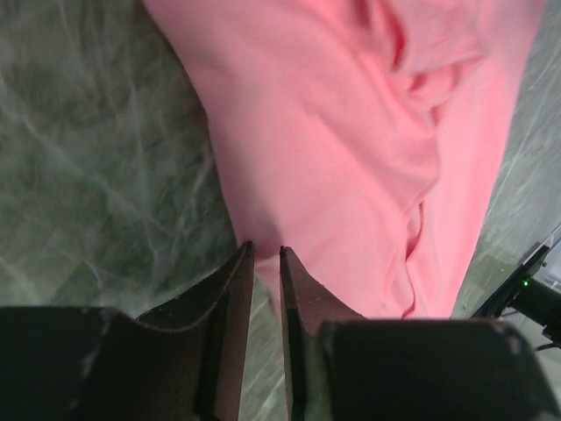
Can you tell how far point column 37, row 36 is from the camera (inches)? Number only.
3.1
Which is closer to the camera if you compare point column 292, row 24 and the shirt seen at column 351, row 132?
point column 292, row 24
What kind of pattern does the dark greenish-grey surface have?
marble-like pale veins
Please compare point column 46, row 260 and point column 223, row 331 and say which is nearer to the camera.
point column 223, row 331
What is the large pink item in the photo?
a piece of cloth
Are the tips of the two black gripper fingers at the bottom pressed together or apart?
The fingertips are apart, with a gap between them.
